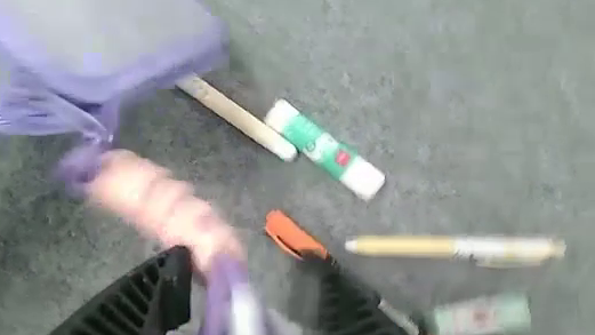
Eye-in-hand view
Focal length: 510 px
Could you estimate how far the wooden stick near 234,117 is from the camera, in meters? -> The wooden stick near 234,117 sits about 0.328 m away.
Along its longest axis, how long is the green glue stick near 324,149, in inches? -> About 3.4 in, I think.
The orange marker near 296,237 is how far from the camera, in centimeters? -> Its depth is about 30.0 cm.
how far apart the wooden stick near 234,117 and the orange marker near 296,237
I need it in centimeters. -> 8.7 cm or so.
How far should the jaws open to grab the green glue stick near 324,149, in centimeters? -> About 2.0 cm, judging by the image.
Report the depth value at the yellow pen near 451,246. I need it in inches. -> About 12.4 in.
